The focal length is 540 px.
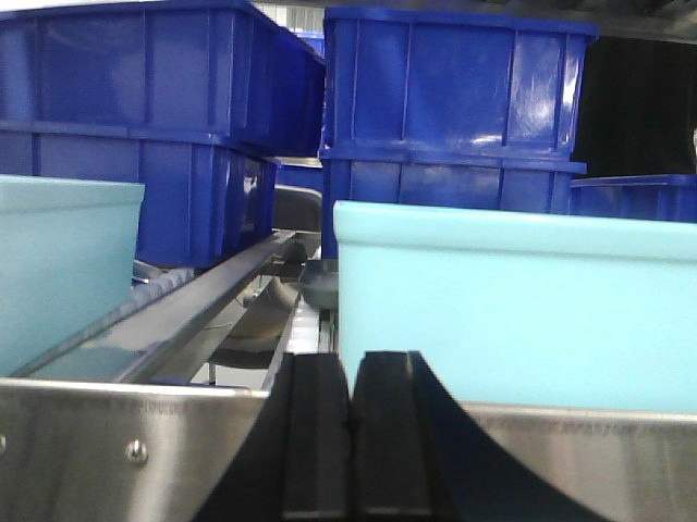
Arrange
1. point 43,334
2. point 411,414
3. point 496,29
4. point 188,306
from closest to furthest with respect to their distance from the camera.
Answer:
1. point 411,414
2. point 43,334
3. point 188,306
4. point 496,29

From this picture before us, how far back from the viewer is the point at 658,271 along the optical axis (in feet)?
0.91

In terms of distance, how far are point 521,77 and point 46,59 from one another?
60.5cm

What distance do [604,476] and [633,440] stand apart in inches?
0.87

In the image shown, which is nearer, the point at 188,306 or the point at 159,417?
the point at 159,417

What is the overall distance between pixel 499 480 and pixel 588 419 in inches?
8.57

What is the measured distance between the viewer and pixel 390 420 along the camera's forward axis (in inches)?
3.66

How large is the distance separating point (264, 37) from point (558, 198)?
17.46 inches

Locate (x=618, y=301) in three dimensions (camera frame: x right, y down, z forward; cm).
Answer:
(13.8, 3.0, 27.9)

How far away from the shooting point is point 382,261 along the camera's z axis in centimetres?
27.9

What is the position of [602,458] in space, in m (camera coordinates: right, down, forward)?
(0.121, 0.102, 0.259)

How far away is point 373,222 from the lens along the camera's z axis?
0.27 meters

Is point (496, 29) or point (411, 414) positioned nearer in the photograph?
point (411, 414)

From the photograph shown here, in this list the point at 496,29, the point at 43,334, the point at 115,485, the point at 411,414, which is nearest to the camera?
the point at 411,414

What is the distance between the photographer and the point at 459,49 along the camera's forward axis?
663mm

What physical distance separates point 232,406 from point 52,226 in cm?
19.3

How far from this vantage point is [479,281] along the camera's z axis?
10.91 inches

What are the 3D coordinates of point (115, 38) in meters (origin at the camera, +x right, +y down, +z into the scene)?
(-0.287, -0.256, 0.676)

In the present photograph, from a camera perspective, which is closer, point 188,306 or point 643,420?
point 643,420

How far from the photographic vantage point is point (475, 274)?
0.905ft

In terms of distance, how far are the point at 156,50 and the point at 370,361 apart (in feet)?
2.17

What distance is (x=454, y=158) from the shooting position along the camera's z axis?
0.68 meters

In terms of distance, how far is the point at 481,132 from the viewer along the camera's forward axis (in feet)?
2.25
